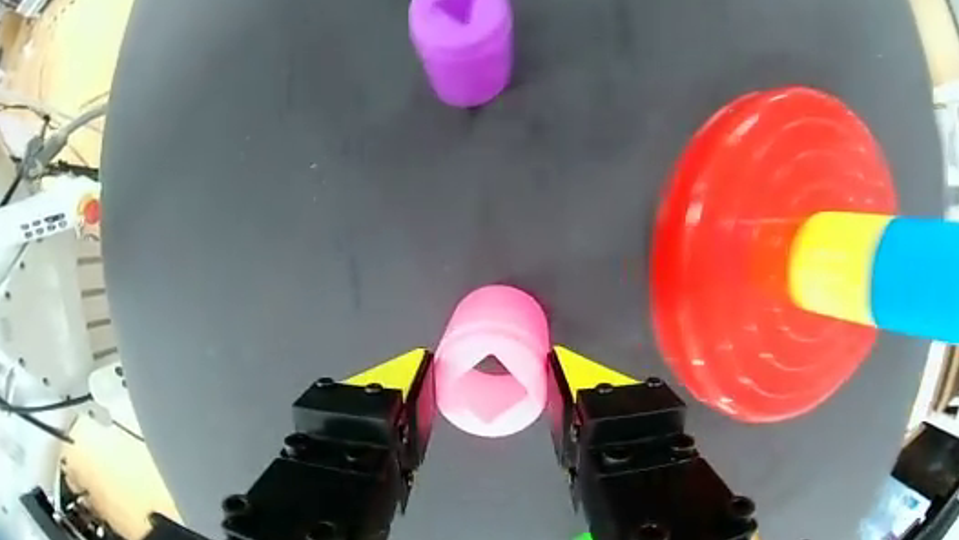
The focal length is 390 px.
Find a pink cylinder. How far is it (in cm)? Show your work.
Position in the image: (498, 321)
Opposite edges: (434, 361), (546, 361)
Size in the image = 546 - 434 = 112 px
Physical size: about 3.2 cm
Depth = focal length * physical size / size in the image = 390 * 3.2 / 112 = 11.1 cm
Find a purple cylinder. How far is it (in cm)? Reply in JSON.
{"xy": [458, 15], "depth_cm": 10.6}
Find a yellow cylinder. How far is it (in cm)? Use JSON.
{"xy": [835, 243], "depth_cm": 12.0}
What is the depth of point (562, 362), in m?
0.10
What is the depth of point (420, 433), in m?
0.09
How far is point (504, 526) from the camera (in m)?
0.17
